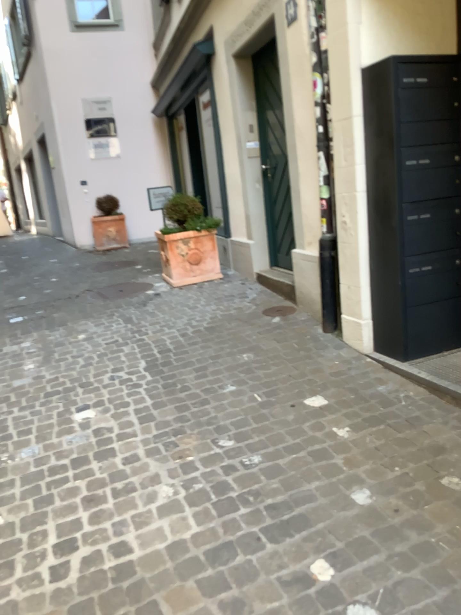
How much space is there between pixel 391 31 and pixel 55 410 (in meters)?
2.90

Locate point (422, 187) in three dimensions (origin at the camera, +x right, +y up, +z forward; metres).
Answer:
(1.08, 0.67, 2.84)

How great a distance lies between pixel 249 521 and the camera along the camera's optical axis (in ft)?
6.22

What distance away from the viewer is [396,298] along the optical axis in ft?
9.73

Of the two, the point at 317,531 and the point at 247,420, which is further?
the point at 247,420

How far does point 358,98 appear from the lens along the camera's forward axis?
113 inches

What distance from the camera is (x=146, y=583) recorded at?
5.49 ft

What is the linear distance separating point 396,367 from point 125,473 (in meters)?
1.67

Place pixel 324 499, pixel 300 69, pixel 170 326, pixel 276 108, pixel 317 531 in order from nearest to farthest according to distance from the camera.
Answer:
pixel 317 531 < pixel 324 499 < pixel 300 69 < pixel 170 326 < pixel 276 108

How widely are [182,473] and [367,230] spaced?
176 cm

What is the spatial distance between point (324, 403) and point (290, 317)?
4.44 ft

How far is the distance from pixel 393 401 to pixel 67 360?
2236mm

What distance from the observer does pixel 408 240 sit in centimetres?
288

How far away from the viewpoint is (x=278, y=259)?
16.0ft

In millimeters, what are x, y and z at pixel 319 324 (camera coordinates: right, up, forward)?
(654, -138, 3740)

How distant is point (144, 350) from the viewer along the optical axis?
3.63 meters

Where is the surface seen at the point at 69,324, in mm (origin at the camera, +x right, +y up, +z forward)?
(-1415, -163, 4402)

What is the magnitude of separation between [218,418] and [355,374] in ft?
2.89

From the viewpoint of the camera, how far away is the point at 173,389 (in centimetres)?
302

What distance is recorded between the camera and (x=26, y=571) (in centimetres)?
178

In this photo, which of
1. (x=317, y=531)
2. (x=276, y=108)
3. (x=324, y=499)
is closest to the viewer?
(x=317, y=531)

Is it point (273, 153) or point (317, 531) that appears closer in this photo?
point (317, 531)

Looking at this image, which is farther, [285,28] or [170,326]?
[170,326]
